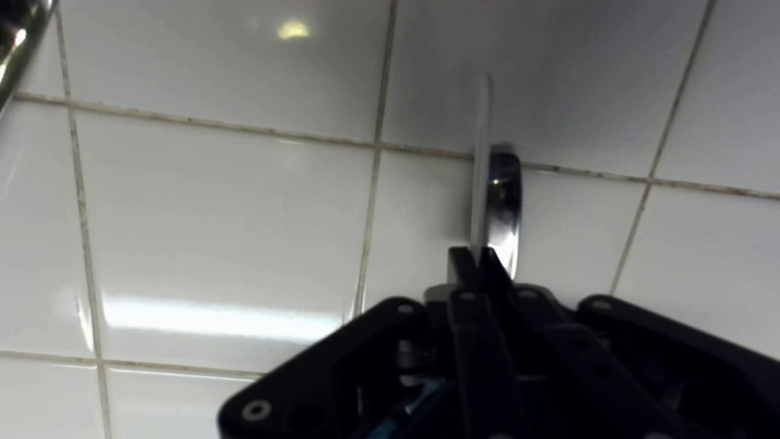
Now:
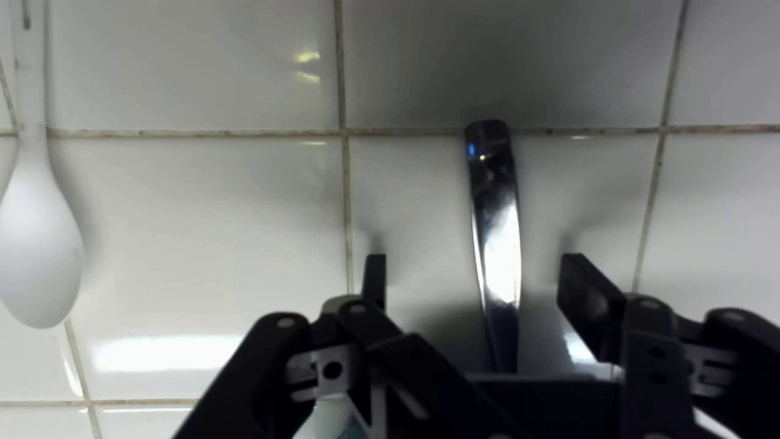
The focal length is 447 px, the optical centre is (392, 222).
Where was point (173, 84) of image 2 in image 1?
[228, 80]
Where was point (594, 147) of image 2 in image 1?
[590, 188]
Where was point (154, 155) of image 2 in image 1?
[199, 141]
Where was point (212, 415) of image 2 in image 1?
on the gripper
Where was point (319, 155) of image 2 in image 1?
[353, 162]
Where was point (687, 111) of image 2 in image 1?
[671, 167]
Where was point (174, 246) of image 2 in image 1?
[204, 226]
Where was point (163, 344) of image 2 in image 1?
[179, 314]
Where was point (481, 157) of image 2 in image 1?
[495, 181]
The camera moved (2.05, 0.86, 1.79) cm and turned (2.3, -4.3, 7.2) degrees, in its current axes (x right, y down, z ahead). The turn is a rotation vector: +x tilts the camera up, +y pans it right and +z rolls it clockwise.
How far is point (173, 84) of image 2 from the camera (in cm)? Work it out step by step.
Same point in image 1: (228, 80)
Lens distortion: small
Corrected for the turn = (228, 80) rotated by (-2.3, 4.3, -7.2) degrees = (252, 122)
Parallax in x = 252 - 173 = 79 px
Pixels from centre = 252 - 392 = -140 px
Depth = (focal length * move right - pixels from centre * move ahead) / parallax = (447 * 2.05 - (-140) * 1.79) / 79 = (916.35 - (-250.6)) / 79 = 1166.95 / 79 = 14.8 cm
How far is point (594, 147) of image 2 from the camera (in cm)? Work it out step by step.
Same point in image 1: (590, 188)
Lens distortion: small
Corrected for the turn = (590, 188) rotated by (-2.3, 4.3, -7.2) degrees = (626, 178)
Parallax in x = 626 - 594 = 32 px
Pixels from centre = 626 - 392 = 234 px
Depth = (focal length * move right - pixels from centre * move ahead) / parallax = (447 * 2.05 - 234 * 1.79) / 32 = (916.35 - 418.86) / 32 = 497.49 / 32 = 15.5 cm
